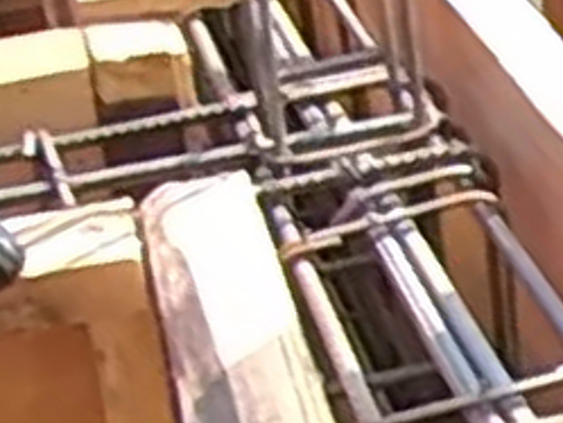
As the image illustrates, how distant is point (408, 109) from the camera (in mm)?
1005

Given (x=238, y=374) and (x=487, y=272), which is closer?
(x=238, y=374)

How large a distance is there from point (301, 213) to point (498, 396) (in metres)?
0.213

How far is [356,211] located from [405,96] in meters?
0.131

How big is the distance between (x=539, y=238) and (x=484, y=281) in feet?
0.290

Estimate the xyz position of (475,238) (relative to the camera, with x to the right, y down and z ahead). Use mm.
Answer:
(124, 17, 971)

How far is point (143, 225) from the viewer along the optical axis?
0.852m

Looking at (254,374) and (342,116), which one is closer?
(254,374)

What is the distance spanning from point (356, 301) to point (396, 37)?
38.0cm

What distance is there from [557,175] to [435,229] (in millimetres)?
97

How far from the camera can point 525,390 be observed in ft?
2.476

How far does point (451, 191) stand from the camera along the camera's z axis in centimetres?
92.2

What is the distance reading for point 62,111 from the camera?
1007 mm

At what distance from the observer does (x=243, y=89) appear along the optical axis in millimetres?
1026

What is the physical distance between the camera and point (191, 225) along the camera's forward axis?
84.7 cm

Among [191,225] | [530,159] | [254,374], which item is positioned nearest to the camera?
[254,374]

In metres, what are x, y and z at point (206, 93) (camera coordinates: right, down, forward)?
(-0.050, -0.079, 1.023)

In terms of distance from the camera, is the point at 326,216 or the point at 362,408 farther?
the point at 326,216

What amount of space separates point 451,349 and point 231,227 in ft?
0.456

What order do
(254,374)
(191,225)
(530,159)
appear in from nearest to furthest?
(254,374), (191,225), (530,159)

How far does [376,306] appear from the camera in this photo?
4.508 ft

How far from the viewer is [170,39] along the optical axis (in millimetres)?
1045

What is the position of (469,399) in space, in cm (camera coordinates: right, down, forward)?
(9.2, 9.2, 75.5)
